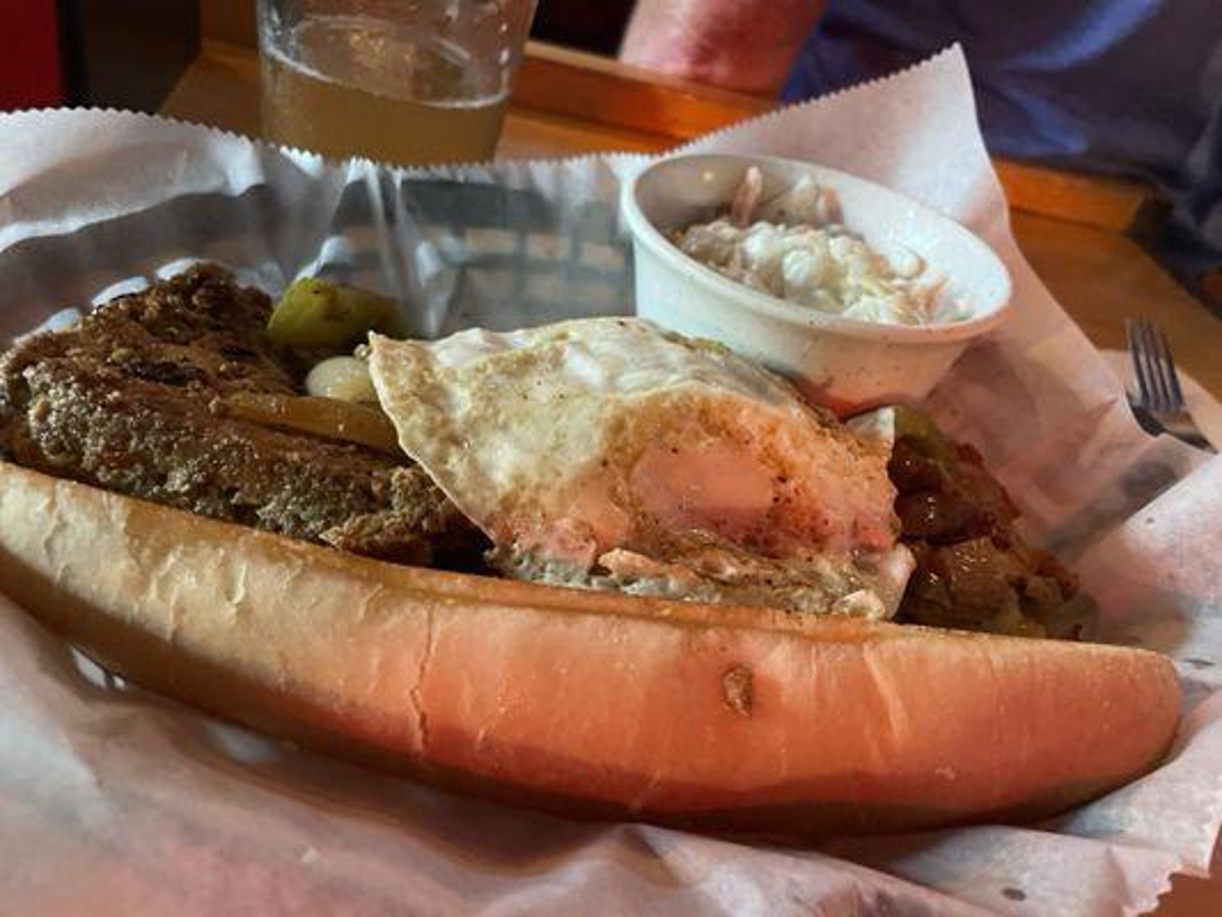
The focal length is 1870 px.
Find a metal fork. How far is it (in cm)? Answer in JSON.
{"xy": [1158, 383], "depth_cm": 47.3}
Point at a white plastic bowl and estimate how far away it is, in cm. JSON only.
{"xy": [801, 328], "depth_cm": 39.3}
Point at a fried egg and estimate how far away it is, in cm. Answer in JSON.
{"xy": [645, 466], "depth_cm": 34.8}
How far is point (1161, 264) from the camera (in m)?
0.611
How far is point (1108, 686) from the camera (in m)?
0.342
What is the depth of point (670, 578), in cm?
33.9
